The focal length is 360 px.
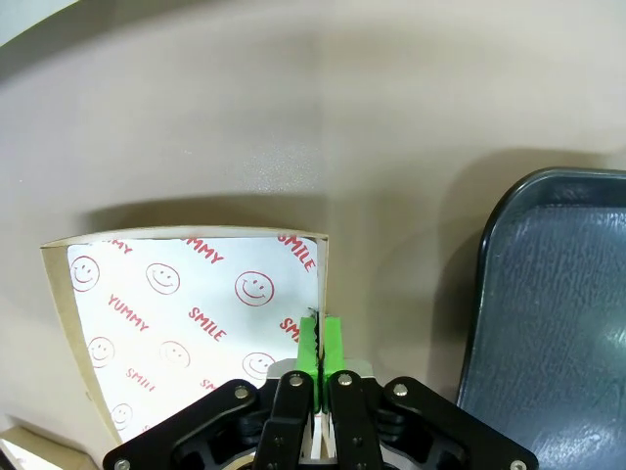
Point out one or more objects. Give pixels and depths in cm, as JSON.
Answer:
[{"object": "empty lined box", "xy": [185, 304], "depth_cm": 14.9}]

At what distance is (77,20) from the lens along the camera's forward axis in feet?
0.389

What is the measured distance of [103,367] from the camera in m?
0.163

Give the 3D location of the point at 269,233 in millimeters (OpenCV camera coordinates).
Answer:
(-18, -4, 135)

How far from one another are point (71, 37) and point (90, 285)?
123mm

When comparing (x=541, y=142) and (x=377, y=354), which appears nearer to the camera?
(x=541, y=142)

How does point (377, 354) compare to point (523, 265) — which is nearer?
point (523, 265)

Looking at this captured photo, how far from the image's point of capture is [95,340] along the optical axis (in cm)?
15.8

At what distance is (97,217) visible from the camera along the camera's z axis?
0.149m

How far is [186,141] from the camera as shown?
0.136 m

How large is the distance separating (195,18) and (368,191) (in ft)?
0.334

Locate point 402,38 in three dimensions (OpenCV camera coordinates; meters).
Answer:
(0.032, -0.078, 0.118)

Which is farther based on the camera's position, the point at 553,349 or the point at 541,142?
the point at 553,349

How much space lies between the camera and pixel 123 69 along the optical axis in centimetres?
12.6

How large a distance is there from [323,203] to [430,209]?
4.4 centimetres

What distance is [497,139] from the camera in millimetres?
127

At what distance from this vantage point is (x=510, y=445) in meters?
0.067

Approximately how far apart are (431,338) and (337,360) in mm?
65
